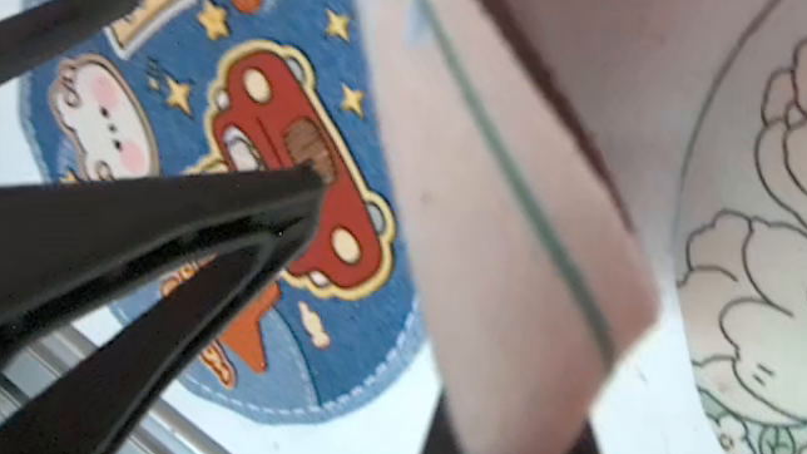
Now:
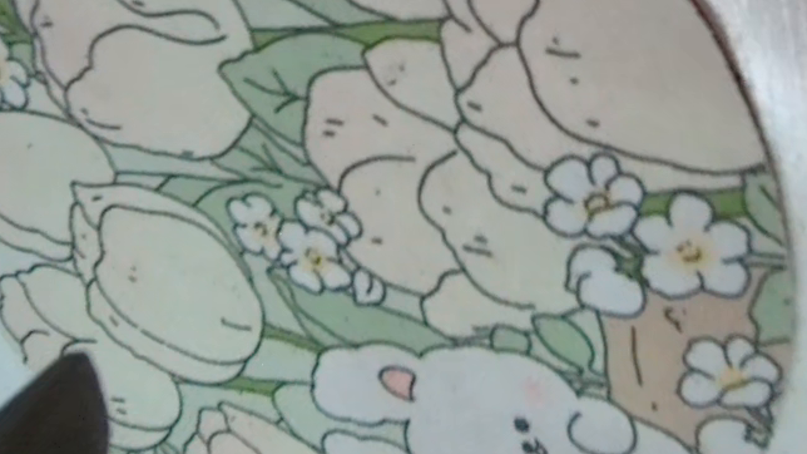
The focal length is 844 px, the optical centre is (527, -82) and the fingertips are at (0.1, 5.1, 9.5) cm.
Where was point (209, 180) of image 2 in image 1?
out of view
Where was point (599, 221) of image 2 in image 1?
out of view
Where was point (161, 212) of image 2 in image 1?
out of view
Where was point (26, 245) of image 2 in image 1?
[793, 205]
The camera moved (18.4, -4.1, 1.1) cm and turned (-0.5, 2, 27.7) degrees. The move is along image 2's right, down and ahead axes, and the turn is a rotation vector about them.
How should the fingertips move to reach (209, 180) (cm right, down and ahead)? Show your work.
Same point in image 1: out of view, so can't triangulate
Estimated depth ≈ 16.0 cm
Right of the camera ≈ -6.0 cm
Down from the camera ≈ 4.6 cm
From the fingertips = (right, down, depth) − fingertips = (-6.0, 4.6, 16.0) − (0.1, 5.1, 9.5) = (-6.1, -0.5, 6.5) cm
Between the fingers? no
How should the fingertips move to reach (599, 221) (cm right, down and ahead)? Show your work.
Same point in image 1: out of view, so can't triangulate
Estimated depth ≈ 13.6 cm
Right of the camera ≈ 1.2 cm
Down from the camera ≈ 4.6 cm
From the fingertips = (right, down, depth) − fingertips = (1.2, 4.6, 13.6) − (0.1, 5.1, 9.5) = (1.1, -0.5, 4.1) cm
Between the fingers? no
